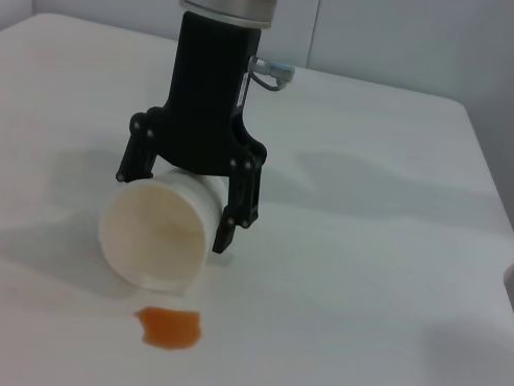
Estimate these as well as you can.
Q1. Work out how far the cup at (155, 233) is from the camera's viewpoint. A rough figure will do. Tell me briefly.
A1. Approximately 40 centimetres.

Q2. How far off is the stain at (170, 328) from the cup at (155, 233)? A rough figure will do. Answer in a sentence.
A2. It comes to 6 centimetres.

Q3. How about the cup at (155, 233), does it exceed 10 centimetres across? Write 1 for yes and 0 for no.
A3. 0

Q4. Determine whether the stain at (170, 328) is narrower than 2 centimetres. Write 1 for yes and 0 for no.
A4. 0

